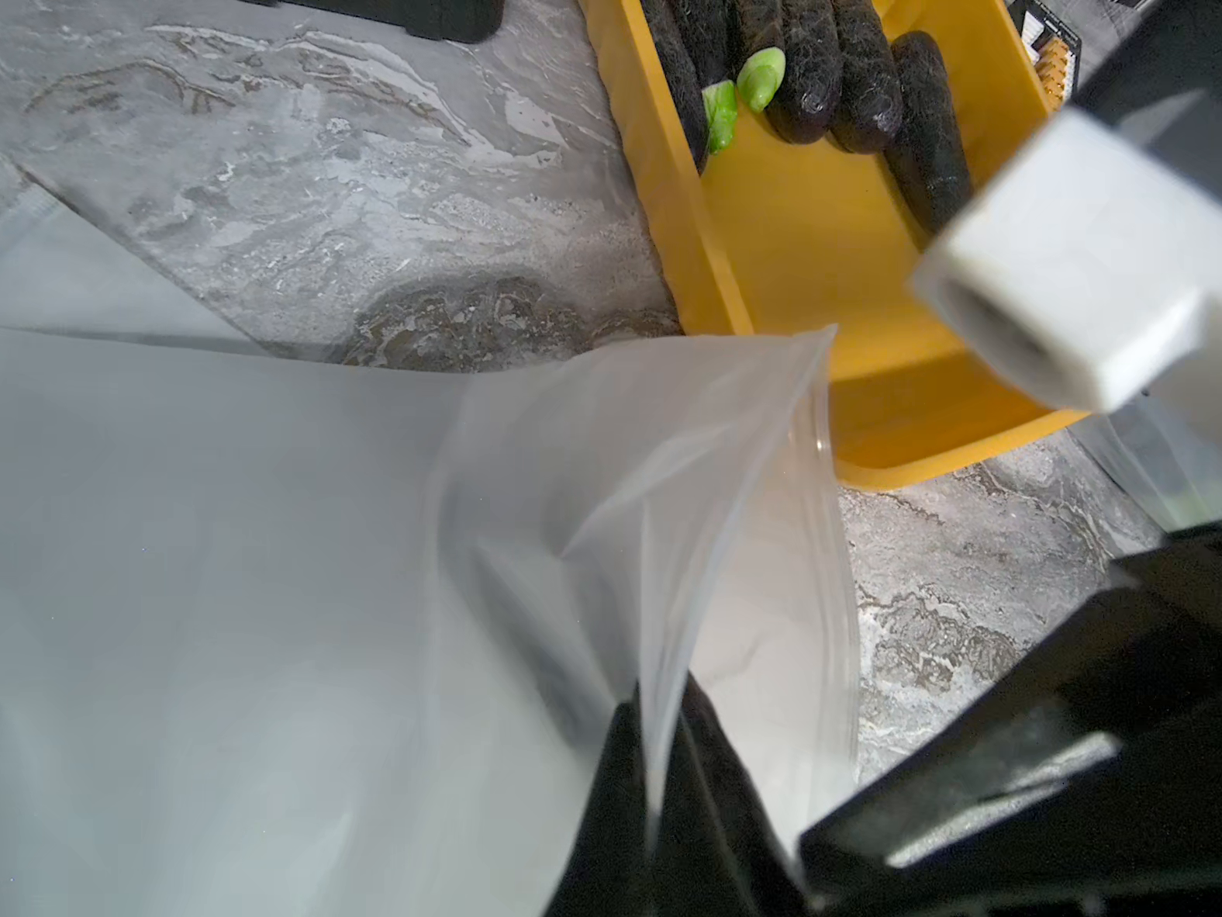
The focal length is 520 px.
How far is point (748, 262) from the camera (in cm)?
28.7
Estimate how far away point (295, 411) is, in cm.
19.7
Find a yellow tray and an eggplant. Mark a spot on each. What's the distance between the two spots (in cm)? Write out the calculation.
Yellow tray: pixel (790, 240), depth ≈ 30.1 cm
Eggplant: pixel (924, 153), depth ≈ 31.5 cm
Difference in the image plane ≈ 10.1 cm
Depth difference = 31.5 - 30.1 = 1.4 cm
Straight-line distance = √(difference in the image plane² + depth difference²) = √(10.1² + 1.4²) = 10.2 cm
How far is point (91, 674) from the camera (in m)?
0.160
